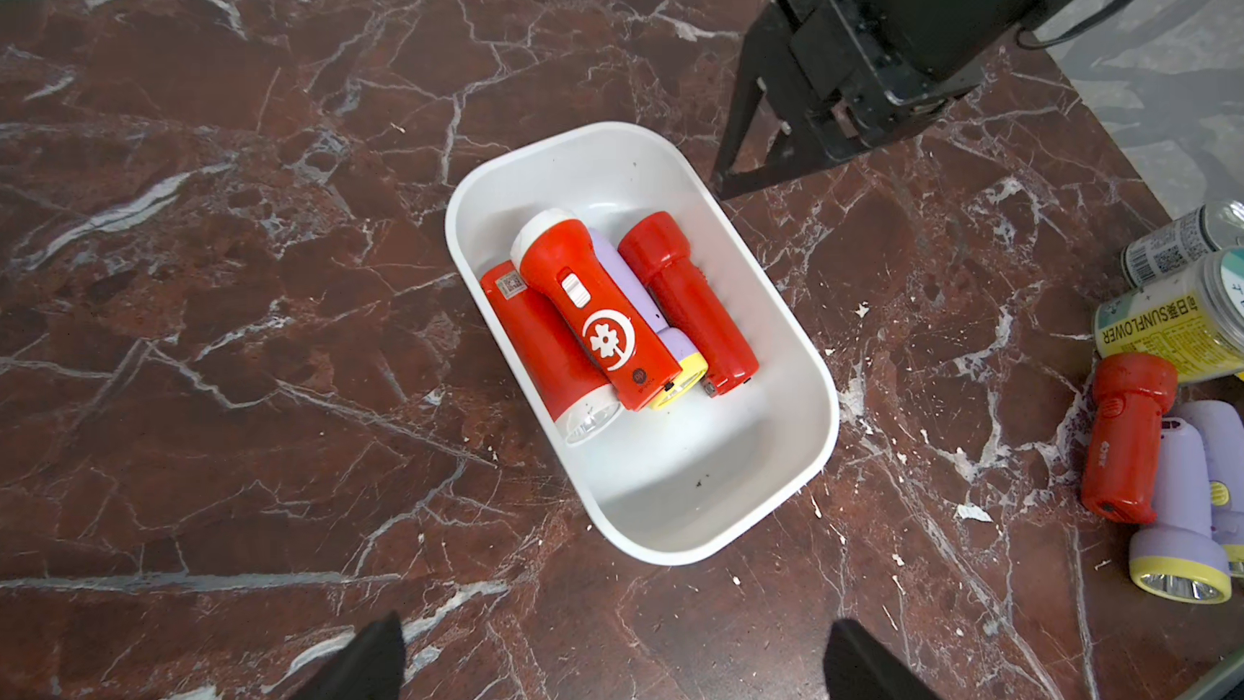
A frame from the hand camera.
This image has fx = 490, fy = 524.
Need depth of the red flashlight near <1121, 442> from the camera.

35.8 cm

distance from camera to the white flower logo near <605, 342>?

27.2 cm

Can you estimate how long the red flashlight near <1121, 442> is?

12.6 cm

